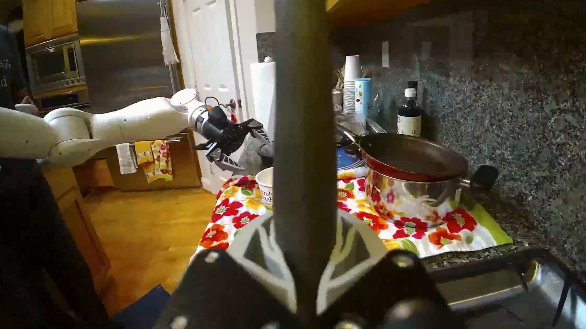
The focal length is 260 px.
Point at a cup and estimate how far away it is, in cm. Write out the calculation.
Position in the image: (264, 179)
Edges: (263, 203), (264, 169)
Span in pixels = √((264 - 263)² + (203 - 169)²) = 34 px
Physical span ≈ 6.9 cm
Distance = focal length × physical span / span in pixels = 260 × 6.9 / 34 = 52.8 cm
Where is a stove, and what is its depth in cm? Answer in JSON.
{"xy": [517, 318], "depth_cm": 23.9}
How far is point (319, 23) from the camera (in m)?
0.089
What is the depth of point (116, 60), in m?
2.090
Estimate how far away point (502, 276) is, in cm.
31.9
